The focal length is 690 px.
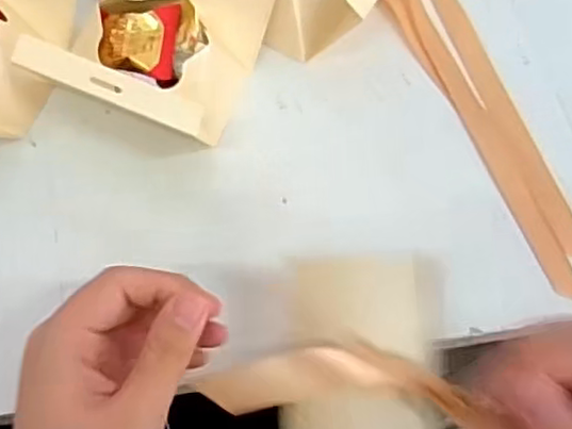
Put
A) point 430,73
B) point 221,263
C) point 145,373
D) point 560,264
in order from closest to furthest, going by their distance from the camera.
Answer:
1. point 145,373
2. point 221,263
3. point 560,264
4. point 430,73

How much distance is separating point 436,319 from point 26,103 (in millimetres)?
303

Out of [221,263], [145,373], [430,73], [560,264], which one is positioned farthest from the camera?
[430,73]

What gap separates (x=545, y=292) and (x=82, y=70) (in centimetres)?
32.8

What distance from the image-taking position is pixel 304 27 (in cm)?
51.1

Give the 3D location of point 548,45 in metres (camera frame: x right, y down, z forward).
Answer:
(0.199, -0.131, 0.561)

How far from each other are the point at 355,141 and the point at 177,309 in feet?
0.743

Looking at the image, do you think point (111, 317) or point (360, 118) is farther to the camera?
point (360, 118)

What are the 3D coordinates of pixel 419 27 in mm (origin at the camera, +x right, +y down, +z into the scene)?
(101, -145, 552)

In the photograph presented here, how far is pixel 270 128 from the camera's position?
1.618 ft

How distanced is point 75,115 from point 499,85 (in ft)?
1.024

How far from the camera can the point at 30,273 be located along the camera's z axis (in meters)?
0.422

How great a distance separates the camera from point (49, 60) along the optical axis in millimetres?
411

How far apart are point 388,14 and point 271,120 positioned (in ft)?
0.453

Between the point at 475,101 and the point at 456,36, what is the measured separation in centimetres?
5.9

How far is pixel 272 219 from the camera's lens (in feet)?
1.515

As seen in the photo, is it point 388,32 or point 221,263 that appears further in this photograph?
point 388,32

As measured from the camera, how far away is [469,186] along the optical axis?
498mm

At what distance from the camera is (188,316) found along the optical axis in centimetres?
32.2

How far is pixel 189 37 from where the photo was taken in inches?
18.14

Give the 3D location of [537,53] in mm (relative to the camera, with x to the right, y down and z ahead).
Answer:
(189, -123, 557)

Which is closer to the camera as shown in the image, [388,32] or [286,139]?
[286,139]

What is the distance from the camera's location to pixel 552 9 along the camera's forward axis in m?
0.577
